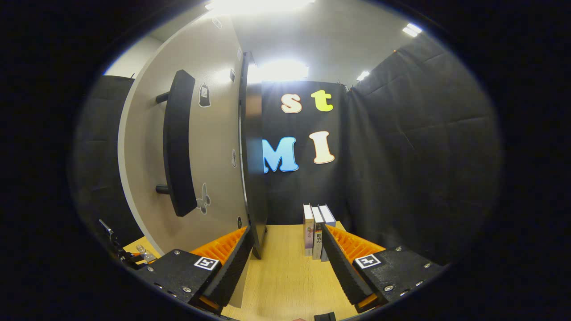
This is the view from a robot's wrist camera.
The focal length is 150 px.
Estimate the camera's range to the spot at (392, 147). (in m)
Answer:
0.676
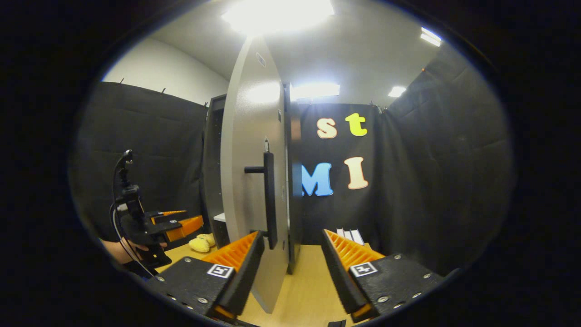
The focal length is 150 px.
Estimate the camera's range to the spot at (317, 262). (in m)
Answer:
0.598
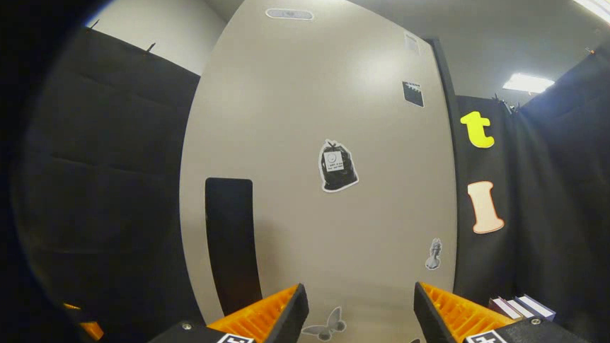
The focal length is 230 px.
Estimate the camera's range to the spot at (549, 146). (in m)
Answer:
0.590
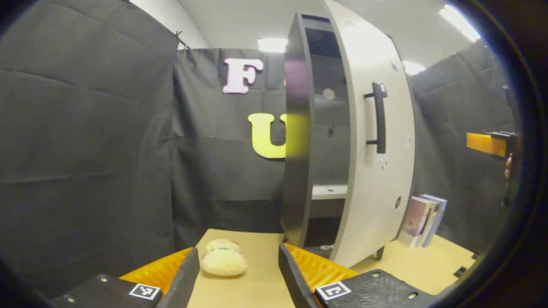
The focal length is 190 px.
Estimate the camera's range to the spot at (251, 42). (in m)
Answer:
2.738
